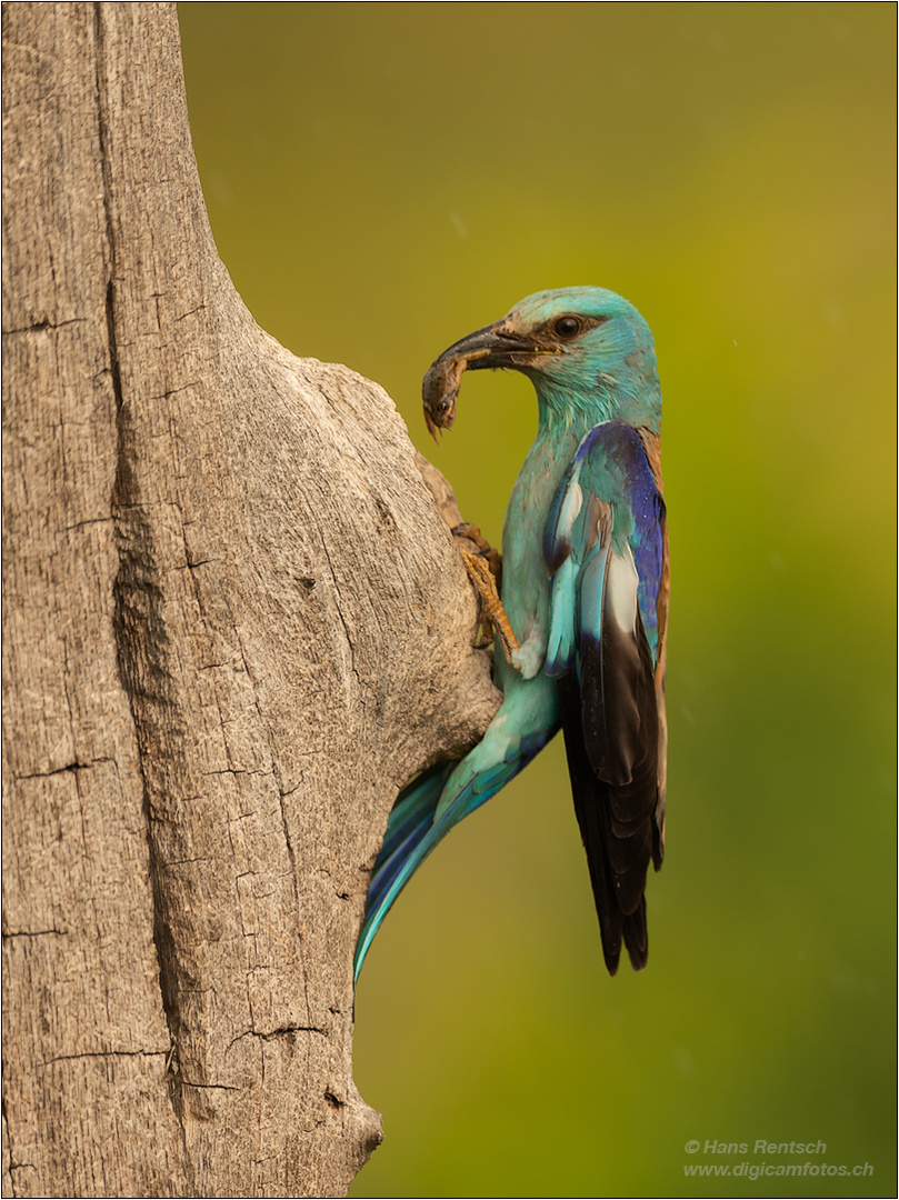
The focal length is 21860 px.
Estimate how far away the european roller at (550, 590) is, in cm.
796.0
